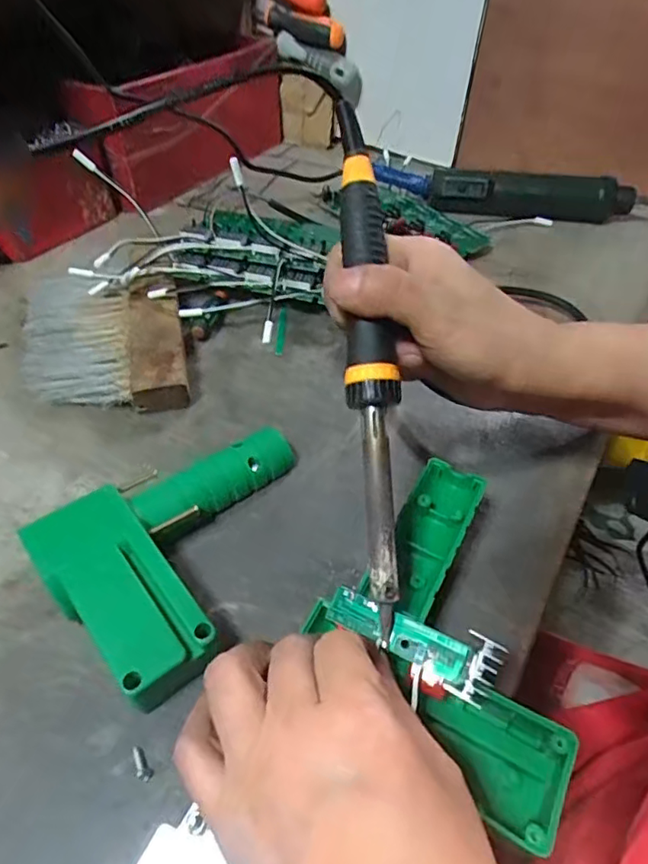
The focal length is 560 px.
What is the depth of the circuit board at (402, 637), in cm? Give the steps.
Edge pixels: (329, 602), (467, 670)
Real size across the line of sight ≈ 6.8 cm
Size in pixels = √((467 − 329)² + (670 − 602)²) = 154 px
Distance = focal length × real size ÷ size in pixels = 560 × 6.8 ÷ 154 = 24.7 cm
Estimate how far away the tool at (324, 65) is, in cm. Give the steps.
Edge pixels: (278, 33), (362, 91)
Real size across the line of sight ≈ 11.4 cm
Size in pixels = √((362 − 278)² + (91 − 33)²) = 102 px
Distance = focal length × real size ÷ size in pixels = 560 × 11.4 ÷ 102 = 62.6 cm
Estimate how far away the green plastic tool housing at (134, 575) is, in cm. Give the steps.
Edge pixels: (41, 581), (295, 454)
Real size across the line of sight ≈ 15.3 cm
Size in pixels = √((295 − 41)² + (581 − 454)²) = 284 px
Distance = focal length × real size ÷ size in pixels = 560 × 15.3 ÷ 284 = 30.2 cm
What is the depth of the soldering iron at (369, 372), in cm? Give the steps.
Edge pixels: (369, 157), (383, 645)
Real size across the line of sight ≈ 21.9 cm
Size in pixels = √((383 − 369)² + (645 − 157)²) = 488 px
Distance = focal length × real size ÷ size in pixels = 560 × 21.9 ÷ 488 = 25.1 cm
